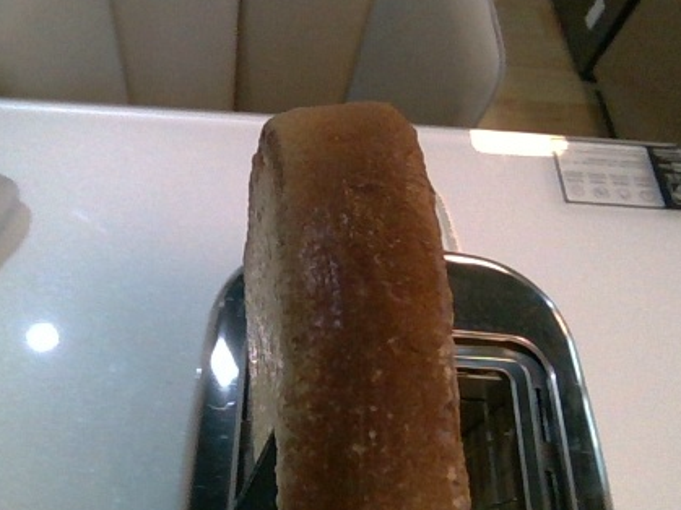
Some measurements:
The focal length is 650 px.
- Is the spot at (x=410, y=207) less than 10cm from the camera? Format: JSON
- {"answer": true}
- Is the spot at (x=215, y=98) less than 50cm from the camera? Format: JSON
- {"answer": false}
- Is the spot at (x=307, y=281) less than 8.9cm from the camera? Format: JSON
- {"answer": true}
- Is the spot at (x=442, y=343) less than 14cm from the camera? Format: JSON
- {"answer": true}
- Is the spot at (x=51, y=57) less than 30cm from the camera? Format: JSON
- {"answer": false}
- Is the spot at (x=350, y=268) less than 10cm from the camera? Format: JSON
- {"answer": true}
